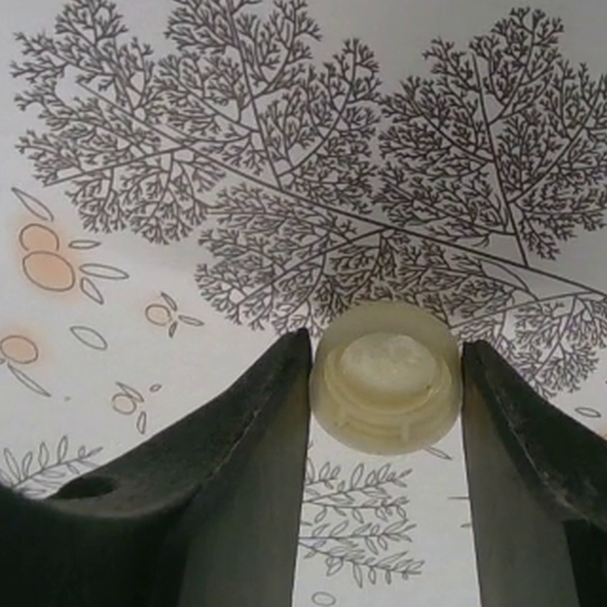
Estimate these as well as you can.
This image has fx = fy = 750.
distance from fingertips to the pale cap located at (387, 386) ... 7 mm
